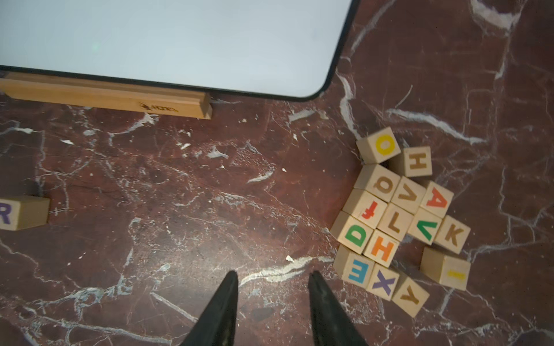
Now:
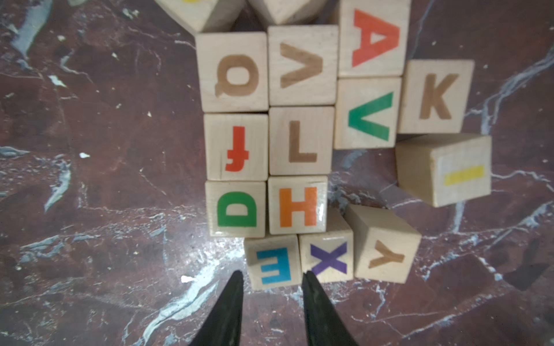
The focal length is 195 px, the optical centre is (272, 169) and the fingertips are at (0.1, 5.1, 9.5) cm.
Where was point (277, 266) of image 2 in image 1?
[359, 272]
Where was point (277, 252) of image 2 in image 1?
[363, 265]
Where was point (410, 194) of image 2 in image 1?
[425, 274]
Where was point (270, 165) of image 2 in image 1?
[379, 224]
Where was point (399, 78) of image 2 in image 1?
[441, 219]
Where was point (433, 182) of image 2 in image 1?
[442, 269]
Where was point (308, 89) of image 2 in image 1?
[407, 204]
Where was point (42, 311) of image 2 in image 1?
[200, 231]
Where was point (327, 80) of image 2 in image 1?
[415, 205]
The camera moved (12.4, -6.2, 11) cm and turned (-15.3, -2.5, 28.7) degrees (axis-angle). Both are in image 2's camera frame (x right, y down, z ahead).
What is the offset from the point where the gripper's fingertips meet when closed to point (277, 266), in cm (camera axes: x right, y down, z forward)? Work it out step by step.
Match in image 1: (359, 272)
Lens distortion: small
Corrected for the turn = (359, 272) rotated by (15.3, 2.5, -28.7) degrees = (388, 164)
Shift in x = 388 − 277 = 111 px
Pixels from centre = 388 − 272 = 116 px
Depth = (focal length × move right − pixels from centre × move ahead) / shift = (195 × 12.4 − 116 × 11) / 111 = (2418 − 1276) / 111 = 1142 / 111 = 10.3 cm
Right of the camera ≈ 0.3 cm
Down from the camera ≈ 4.8 cm
Offset = (right, down, depth) − fingertips = (0.3, 4.8, 10.3) − (0.1, 5.1, 9.5) = (0.2, -0.3, 0.8) cm
Would the fingertips close on that exact spot? maybe
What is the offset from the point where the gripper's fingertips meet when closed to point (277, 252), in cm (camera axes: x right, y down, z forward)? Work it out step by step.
Match in image 1: (363, 265)
Lens distortion: small
Corrected for the turn = (363, 265) rotated by (15.3, 2.5, -28.7) degrees = (389, 156)
Shift in x = 389 − 277 = 112 px
Pixels from centre = 389 − 272 = 117 px
Depth = (focal length × move right − pixels from centre × move ahead) / shift = (195 × 12.4 − 117 × 11) / 112 = (2418 − 1287) / 112 = 1131 / 112 = 10.1 cm
Right of the camera ≈ 0.3 cm
Down from the camera ≈ 4.0 cm
Offset = (right, down, depth) − fingertips = (0.3, 4.0, 10.1) − (0.1, 5.1, 9.5) = (0.2, -1.1, 0.6) cm
Would the fingertips close on that exact spot? maybe
